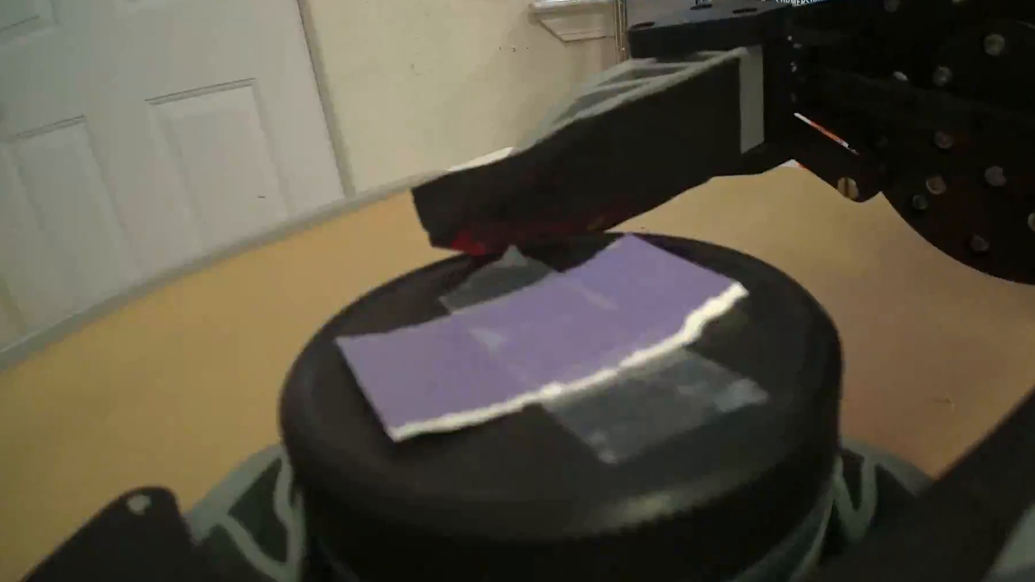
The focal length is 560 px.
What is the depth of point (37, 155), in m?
0.920
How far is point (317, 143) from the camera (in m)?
1.039
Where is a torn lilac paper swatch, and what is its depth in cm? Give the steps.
Pixel: (567, 333)
Edge pixels: (367, 397), (717, 273)
Apparent size = √((717 − 367)² + (397 − 273)²) = 371 px
Actual size ≈ 5.0 cm
Distance = focal length × actual size / apparent size = 560 × 5.0 / 371 = 7.5 cm
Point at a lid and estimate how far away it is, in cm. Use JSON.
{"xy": [500, 525], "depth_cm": 5.0}
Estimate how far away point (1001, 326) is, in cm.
20.3
